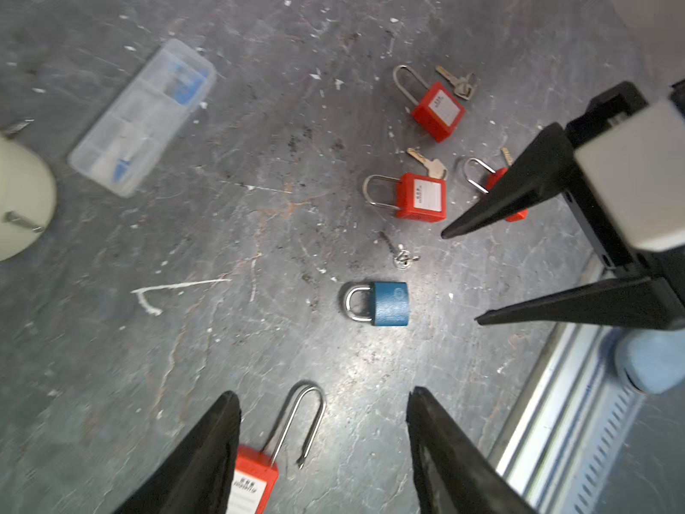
Input: A sideways reach starts at the small silver key at column 401, row 258 and ends at the red padlock at column 255, row 476. Which image direction is that, right or left?
Output: Left
Input: If this photo were rotated 180 degrees, which would then sit nearer the bottom edge, the red padlock at column 255, row 476 or the small silver key at column 401, row 258?
Output: The small silver key
Input: After a 180-degree roll of the camera about its lens axis, is the red padlock at column 255, row 476 pictured to the left or right of the blue padlock at column 390, row 303?
Output: Right
Input: If this photo were flipped upside down, would the red padlock at column 255, row 476 appear above the small silver key at column 401, row 258?
Output: Yes
